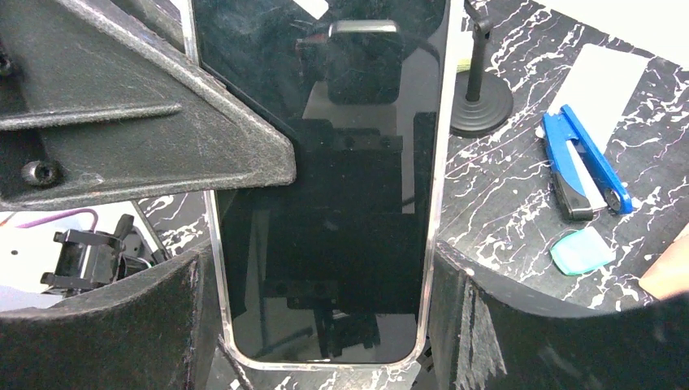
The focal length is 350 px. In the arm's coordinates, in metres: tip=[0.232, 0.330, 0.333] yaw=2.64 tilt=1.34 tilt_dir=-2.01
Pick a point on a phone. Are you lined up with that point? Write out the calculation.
Phone: pixel (323, 240)
Where the gripper would land, going straight down: (326, 240)
Offset right in the picture ≈ 0.010 m
Offset up in the picture ≈ -0.012 m
Picture right, in the arm's axes = (cos(yaw), sin(yaw)) = (cos(2.64), sin(2.64)) = (-0.877, 0.481)
Picture up, in the arm's axes = (-sin(yaw), cos(yaw)) = (-0.481, -0.877)
Move = offset right * picture right + offset up * picture up = 0.010 * (-0.877, 0.481) + (-0.012) * (-0.481, -0.877) = (-0.003, 0.015) m
Target = tip + move = (0.232, 0.330) + (-0.003, 0.015) = (0.229, 0.345) m
Distance to move = sqrt((-0.003)^2 + 0.015^2) = 0.015 m
Lined up (within 0.02 m)? 0.015 < 0.02, so yes
